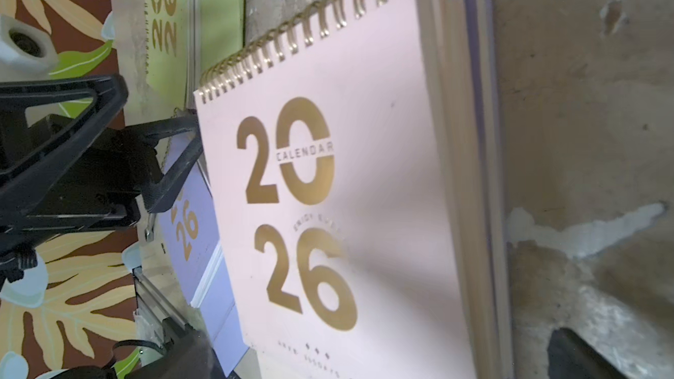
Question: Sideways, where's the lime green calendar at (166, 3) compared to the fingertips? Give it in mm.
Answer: Left: 206 mm.

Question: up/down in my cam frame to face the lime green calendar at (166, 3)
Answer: Up.

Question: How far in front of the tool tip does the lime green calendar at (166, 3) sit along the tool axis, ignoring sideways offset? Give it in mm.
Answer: 290 mm.

